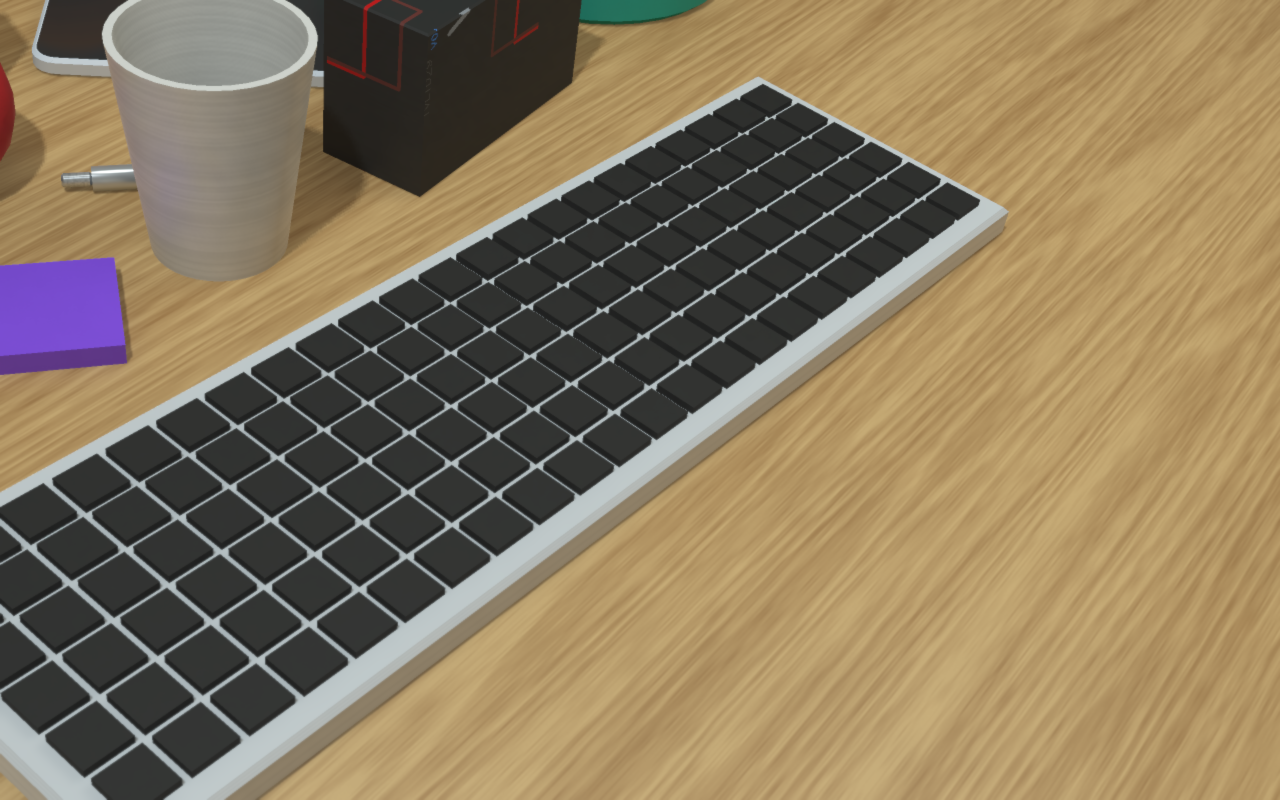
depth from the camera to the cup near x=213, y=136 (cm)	56.4
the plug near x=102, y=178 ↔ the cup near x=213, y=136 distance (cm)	9.6
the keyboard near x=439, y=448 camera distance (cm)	54.1
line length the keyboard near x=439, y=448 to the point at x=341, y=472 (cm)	3.2
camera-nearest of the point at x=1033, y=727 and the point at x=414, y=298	point at x=1033, y=727
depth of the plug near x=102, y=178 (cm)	63.9
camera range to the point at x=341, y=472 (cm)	53.0
